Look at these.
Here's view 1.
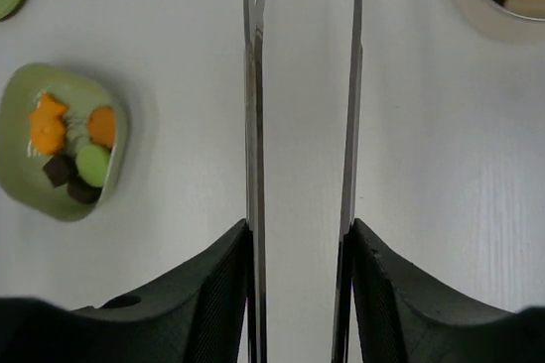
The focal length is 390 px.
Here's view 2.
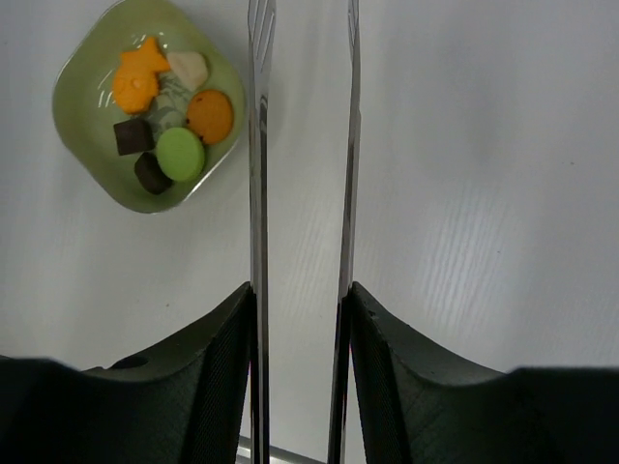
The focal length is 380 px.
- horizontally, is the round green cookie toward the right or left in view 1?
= left
